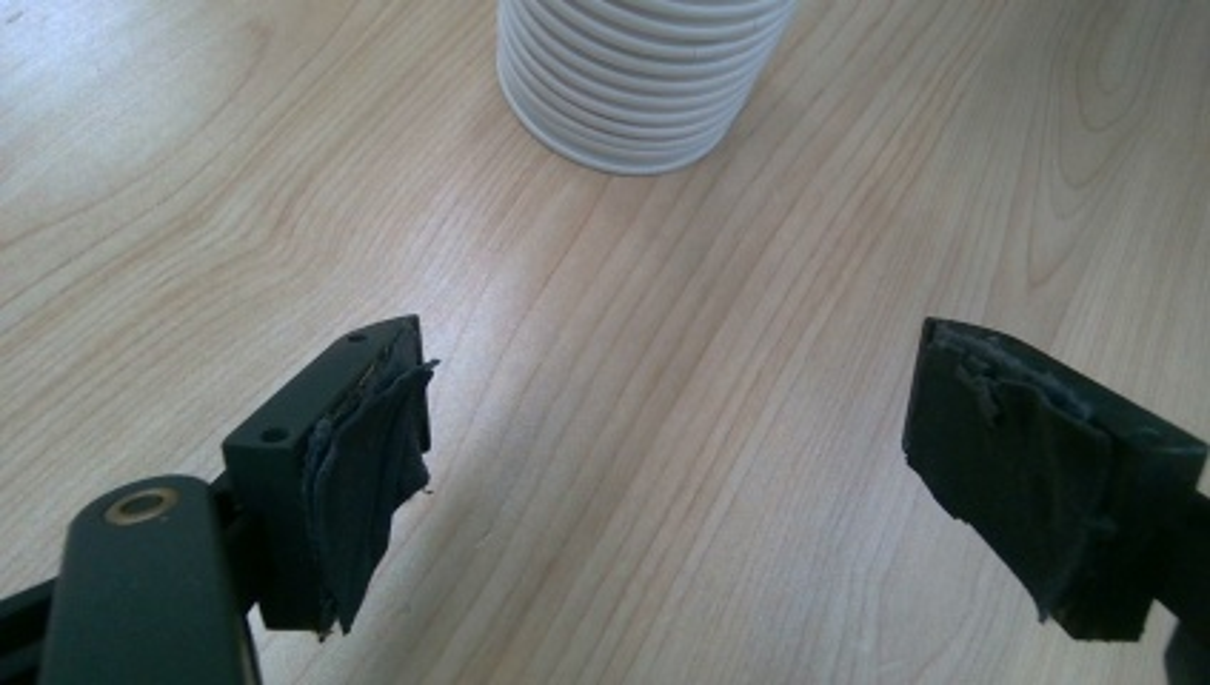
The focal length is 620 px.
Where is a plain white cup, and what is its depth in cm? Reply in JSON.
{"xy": [629, 72], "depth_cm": 13.8}
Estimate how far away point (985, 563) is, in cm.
15.2
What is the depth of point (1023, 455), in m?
0.07
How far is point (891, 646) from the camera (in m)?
0.14
